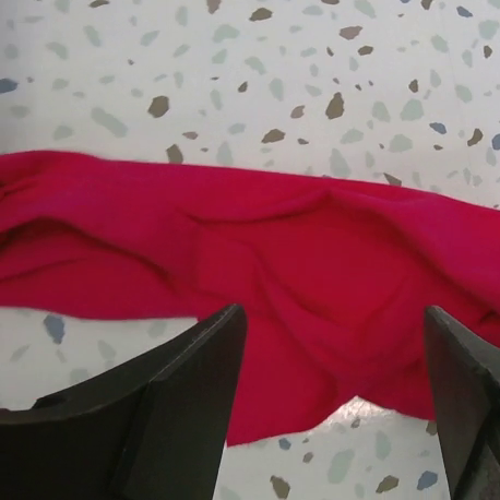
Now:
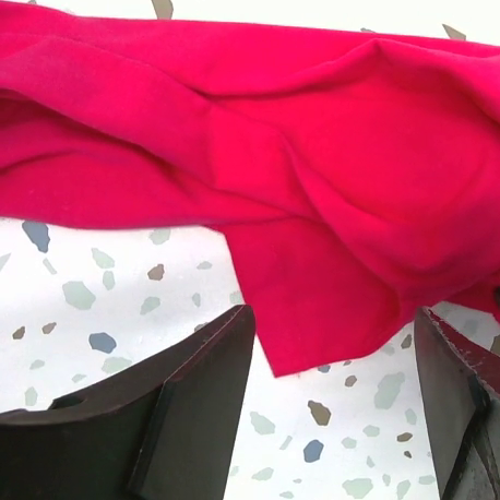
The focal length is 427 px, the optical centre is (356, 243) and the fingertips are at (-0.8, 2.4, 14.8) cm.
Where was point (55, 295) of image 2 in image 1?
[62, 380]
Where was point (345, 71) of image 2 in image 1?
[304, 207]
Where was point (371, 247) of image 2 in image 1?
[317, 341]
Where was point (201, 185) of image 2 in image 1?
[188, 287]
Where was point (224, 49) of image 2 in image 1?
[218, 189]
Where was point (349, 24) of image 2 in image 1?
[314, 171]
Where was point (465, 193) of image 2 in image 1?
[390, 302]
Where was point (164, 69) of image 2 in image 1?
[168, 200]
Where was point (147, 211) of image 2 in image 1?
[143, 306]
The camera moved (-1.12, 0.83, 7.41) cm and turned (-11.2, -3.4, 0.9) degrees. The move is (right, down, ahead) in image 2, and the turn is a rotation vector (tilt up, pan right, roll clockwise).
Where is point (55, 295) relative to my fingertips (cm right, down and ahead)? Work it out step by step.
Same point in image 1: (62, 380)
Lens distortion: small
With the camera's turn undone = (62, 380) rotated by (11.2, 3.4, -0.9) degrees = (110, 293)
Disparity in x = 110 - 55 = 55 px
Pixels from centre = 110 - 356 = -246 px
Depth = (focal length · move right - pixels from centre · move ahead) / disparity = (427 · (-1.12) - (-246) · 7.41) / 55 = (-478.24 - (-1822.86)) / 55 = 1344.62 / 55 = 24.4 cm
Right of the camera ≈ -17.5 cm
Down from the camera ≈ 3.0 cm
Offset = (right, down, depth) - fingertips = (-17.5, 3.0, 24.4) - (-0.8, 2.4, 14.8) = (-16.7, 0.6, 9.6) cm
If I closed now, would that point be between the fingertips? no
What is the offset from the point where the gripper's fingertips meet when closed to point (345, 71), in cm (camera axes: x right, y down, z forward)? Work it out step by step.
Same point in image 1: (304, 207)
Lens distortion: small
With the camera's turn undone = (304, 207) rotated by (11.2, 3.4, -0.9) degrees = (327, 122)
Disparity in y = 122 - 71 = 51 px
Pixels from centre = 122 - 243 = -121 px
Depth = (focal length · move down - pixels from centre · move ahead) / disparity = (427 · 0.83 - (-121) · 7.41) / 51 = (354.41 - (-896.61)) / 51 = 1251.02 / 51 = 24.5 cm
Right of the camera = (x - centre x) · depth / focal length = (345 - 356) · 24.5 / 427 = -0.6 cm
Down from the camera = (y - centre y) · depth / focal length = (71 - 243) · 24.5 / 427 = -9.9 cm
Offset = (right, down, depth) - fingertips = (-0.6, -9.9, 24.5) - (-0.8, 2.4, 14.8) = (0.2, -12.3, 9.7) cm
If I closed now, would that point be between the fingertips? no
